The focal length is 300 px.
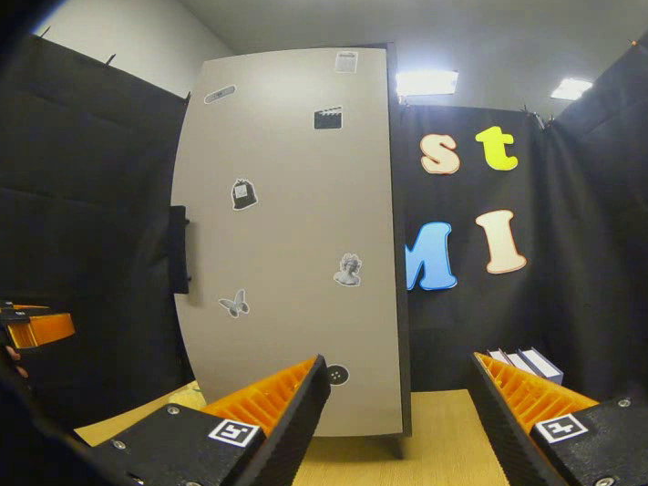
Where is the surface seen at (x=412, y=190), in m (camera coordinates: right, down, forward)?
(0.342, -0.236, 1.078)

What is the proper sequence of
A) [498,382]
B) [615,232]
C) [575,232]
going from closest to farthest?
[498,382] < [615,232] < [575,232]

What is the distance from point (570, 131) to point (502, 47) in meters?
1.693

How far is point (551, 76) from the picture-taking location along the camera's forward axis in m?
1.676

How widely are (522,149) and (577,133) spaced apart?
294mm

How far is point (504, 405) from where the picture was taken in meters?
0.080

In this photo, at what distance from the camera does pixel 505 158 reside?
0.999 m

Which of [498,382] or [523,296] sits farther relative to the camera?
[523,296]

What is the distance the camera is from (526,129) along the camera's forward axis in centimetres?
100.6

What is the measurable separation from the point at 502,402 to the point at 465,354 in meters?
0.961

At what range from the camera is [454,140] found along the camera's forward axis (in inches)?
42.58

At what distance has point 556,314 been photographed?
734mm

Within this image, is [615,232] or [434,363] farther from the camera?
[434,363]

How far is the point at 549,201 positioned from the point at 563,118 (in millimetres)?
431

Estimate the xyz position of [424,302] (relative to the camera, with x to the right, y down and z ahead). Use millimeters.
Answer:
(347, 244, 966)

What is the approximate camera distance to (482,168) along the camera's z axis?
1.019 m

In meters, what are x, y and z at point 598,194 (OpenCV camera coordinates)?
(0.878, -0.173, 0.616)

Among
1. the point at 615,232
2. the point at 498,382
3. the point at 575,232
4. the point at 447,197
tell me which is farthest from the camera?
the point at 447,197

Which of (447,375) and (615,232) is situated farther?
(447,375)

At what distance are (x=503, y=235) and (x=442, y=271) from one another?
28.3 centimetres

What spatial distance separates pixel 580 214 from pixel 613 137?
0.347 meters

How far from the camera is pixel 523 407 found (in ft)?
0.250

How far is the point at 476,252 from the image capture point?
3.111 feet
